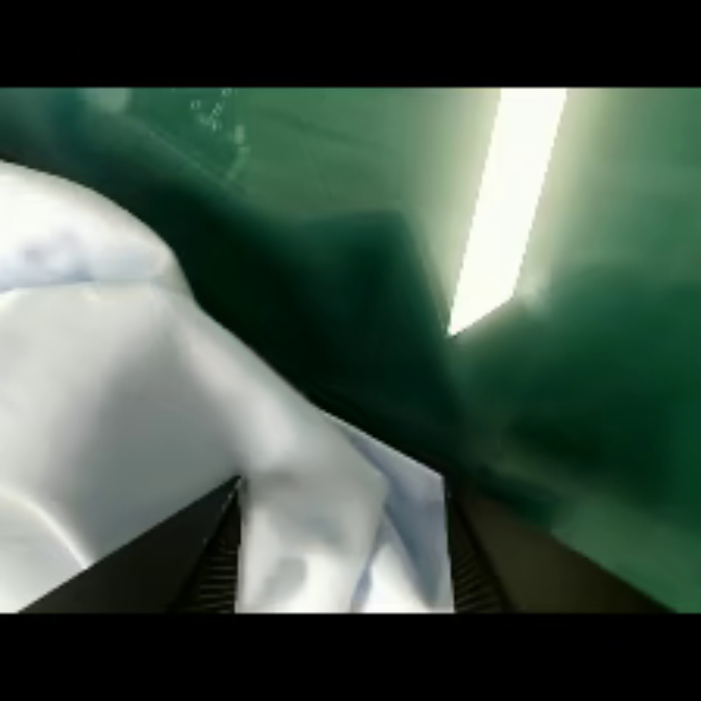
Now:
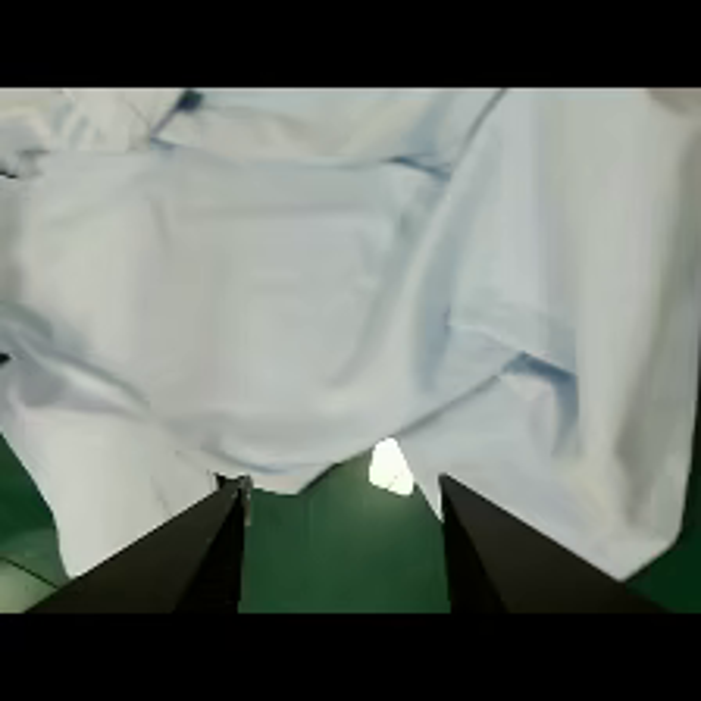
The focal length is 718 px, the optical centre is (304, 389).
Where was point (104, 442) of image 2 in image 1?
out of view
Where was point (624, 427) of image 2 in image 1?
out of view
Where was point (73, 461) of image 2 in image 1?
out of view
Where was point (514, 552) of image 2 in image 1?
on the gripper
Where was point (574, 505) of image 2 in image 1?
out of view
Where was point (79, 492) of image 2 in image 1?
out of view
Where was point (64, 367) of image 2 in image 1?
out of view
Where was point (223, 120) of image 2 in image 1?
out of view
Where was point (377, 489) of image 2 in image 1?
out of view
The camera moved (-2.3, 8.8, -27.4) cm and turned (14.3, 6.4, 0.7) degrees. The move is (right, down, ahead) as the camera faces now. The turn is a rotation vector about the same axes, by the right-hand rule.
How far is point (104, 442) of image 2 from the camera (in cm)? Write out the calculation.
Same point in image 1: out of view, so can't triangulate
Depth by eye ≈ 54.9 cm
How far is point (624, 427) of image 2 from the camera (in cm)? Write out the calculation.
Same point in image 1: out of view, so can't triangulate
Depth by eye ≈ 37.2 cm
